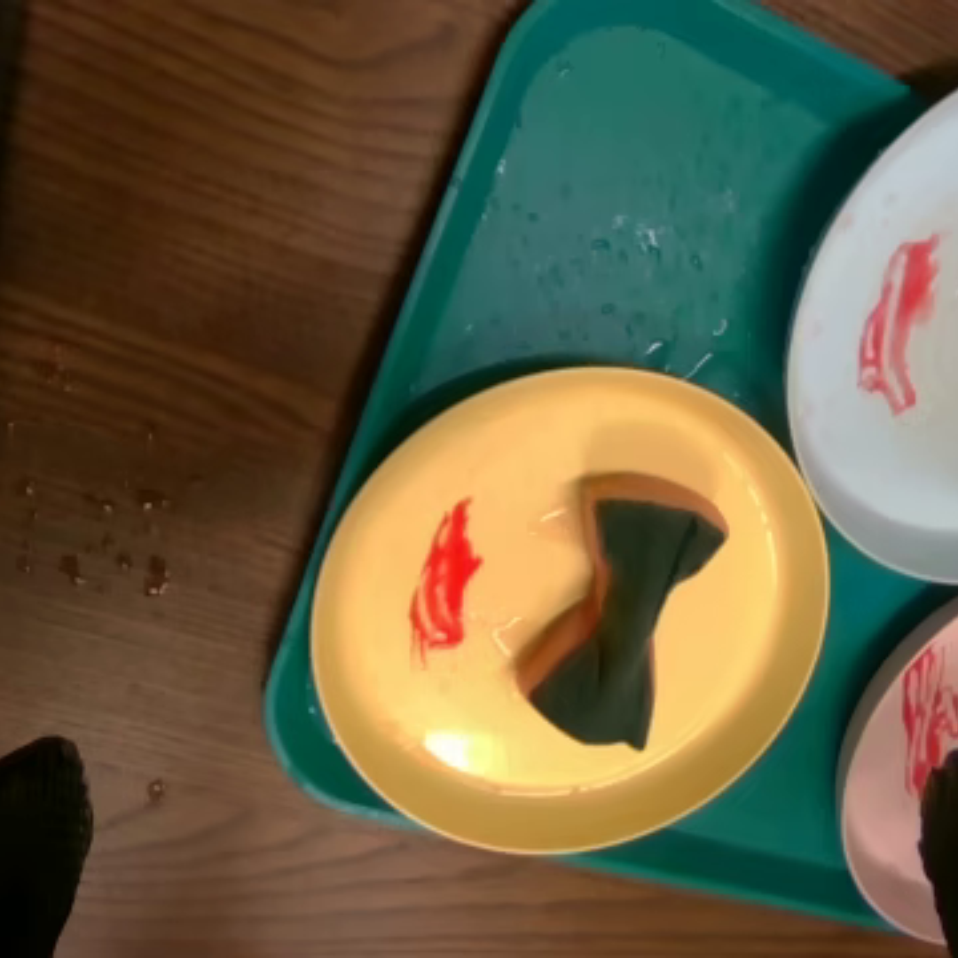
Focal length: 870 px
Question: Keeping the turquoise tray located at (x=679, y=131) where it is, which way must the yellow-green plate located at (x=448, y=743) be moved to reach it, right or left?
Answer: Right.

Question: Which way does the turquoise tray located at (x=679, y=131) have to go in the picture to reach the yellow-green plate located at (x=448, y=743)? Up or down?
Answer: Down.

